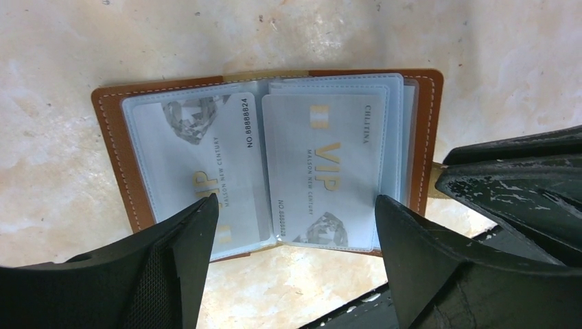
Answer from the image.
**At what distance from the camera does the point at [199, 52] appear? Report lengths in meters. Round it.**
0.14

**Measure how far the point at [540, 46] and the point at [123, 114] are from each other. Report lengths in meters. Round it.**
0.24

**Compute the depth difference, the point at [227, 279] minus the point at [392, 53]. Report lengths in meters. Round it.**
0.03

**How far does the point at [294, 85] lie from the point of view of this shot? Report lengths in meters. Round it.**
0.13

**Can you tell if the point at [540, 46] is closer to the camera than the point at [123, 114]? (yes/no)**
No.

**Camera-to-point at [270, 17] range? Report lengths in meters. Round it.**
0.14

